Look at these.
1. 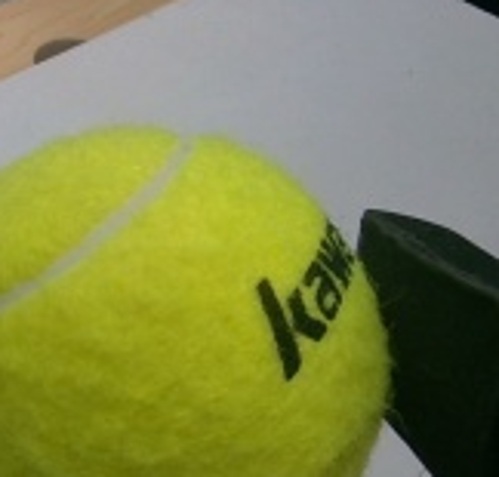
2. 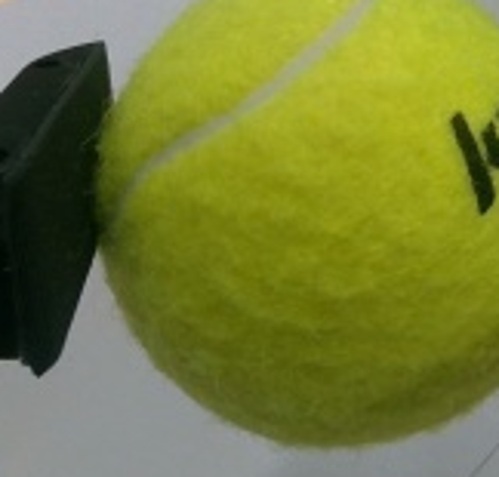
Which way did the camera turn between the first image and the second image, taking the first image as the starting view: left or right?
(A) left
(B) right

(A) left

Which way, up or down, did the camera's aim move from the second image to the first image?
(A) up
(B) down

(A) up

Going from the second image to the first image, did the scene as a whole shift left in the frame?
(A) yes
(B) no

(A) yes

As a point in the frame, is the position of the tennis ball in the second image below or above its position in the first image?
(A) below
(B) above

(B) above

